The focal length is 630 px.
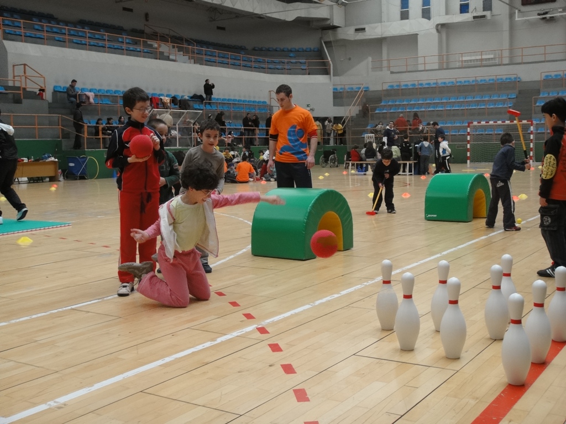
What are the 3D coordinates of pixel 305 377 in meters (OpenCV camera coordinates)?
(0.13, 0.97, 3.69)

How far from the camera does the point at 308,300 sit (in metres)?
5.54

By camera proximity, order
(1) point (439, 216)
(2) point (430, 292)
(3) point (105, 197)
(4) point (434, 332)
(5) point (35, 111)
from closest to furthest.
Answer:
(4) point (434, 332)
(2) point (430, 292)
(1) point (439, 216)
(3) point (105, 197)
(5) point (35, 111)

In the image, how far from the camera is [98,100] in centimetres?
2456

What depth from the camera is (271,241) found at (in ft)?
24.8

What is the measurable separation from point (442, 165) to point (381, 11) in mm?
17083

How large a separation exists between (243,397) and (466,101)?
100 ft

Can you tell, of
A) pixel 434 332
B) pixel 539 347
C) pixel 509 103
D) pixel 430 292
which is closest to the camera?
pixel 539 347

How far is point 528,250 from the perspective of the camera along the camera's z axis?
7734 mm

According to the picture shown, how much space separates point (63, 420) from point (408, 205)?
36.1ft

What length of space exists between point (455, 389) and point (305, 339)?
125 centimetres

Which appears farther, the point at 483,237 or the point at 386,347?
the point at 483,237

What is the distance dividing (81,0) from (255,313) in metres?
28.1

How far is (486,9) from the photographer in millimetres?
33531

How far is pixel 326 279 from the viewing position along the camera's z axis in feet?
20.9

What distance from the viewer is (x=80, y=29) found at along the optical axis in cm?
2658

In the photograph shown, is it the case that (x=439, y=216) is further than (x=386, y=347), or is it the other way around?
(x=439, y=216)

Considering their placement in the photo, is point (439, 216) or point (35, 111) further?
point (35, 111)

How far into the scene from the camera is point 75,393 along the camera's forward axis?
137 inches

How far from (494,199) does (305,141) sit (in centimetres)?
329

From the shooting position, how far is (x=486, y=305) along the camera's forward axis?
4.29m

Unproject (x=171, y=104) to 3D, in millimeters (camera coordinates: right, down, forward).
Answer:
(-4672, -4487, 26344)

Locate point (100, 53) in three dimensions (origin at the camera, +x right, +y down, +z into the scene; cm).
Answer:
(-756, -657, 2620)
